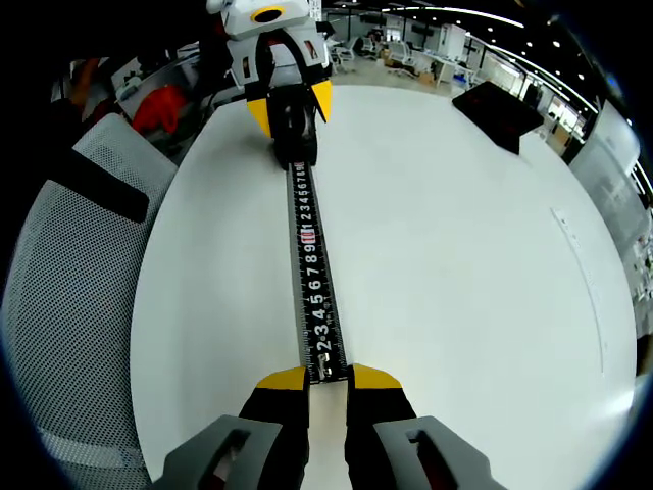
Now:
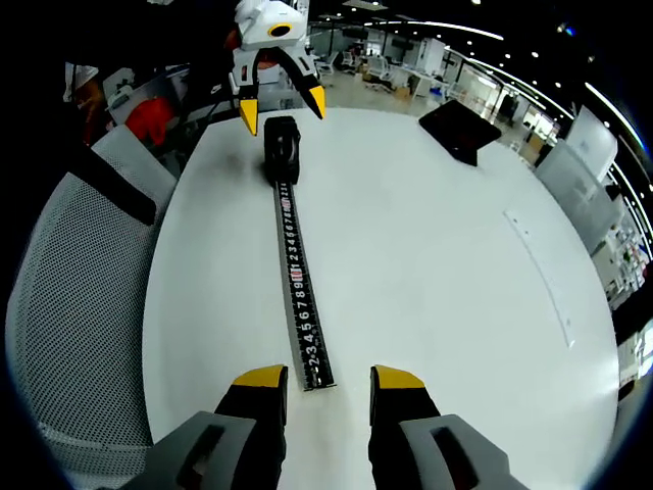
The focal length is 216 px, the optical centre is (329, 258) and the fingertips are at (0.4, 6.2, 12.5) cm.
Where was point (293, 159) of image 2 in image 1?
[308, 134]
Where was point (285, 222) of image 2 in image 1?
[299, 206]
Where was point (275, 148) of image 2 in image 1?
[284, 122]
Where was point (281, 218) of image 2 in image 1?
[293, 203]
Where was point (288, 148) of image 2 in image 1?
[299, 120]
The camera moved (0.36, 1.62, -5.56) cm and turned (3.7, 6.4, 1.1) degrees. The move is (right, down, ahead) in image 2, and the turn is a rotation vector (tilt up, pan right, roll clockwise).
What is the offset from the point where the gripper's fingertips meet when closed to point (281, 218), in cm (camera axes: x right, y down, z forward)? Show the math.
Same point in image 1: (293, 203)
Lens distortion: too large to triangulate
Estimated depth ≈ 22.9 cm
Right of the camera ≈ -5.3 cm
Down from the camera ≈ -4.3 cm
Offset = (right, down, depth) − fingertips = (-5.3, -4.3, 22.9) − (0.4, 6.2, 12.5) = (-5.7, -10.5, 10.4) cm
Is that point where the fingertips would close? no
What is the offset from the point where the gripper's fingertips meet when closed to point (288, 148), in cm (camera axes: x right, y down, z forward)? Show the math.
Same point in image 1: (299, 120)
Lens distortion: too large to triangulate
Estimated depth ≈ 25.2 cm
Right of the camera ≈ -5.4 cm
Down from the camera ≈ -14.3 cm
Offset = (right, down, depth) − fingertips = (-5.4, -14.3, 25.2) − (0.4, 6.2, 12.5) = (-5.8, -20.5, 12.7) cm
Is that point where the fingertips would close? no
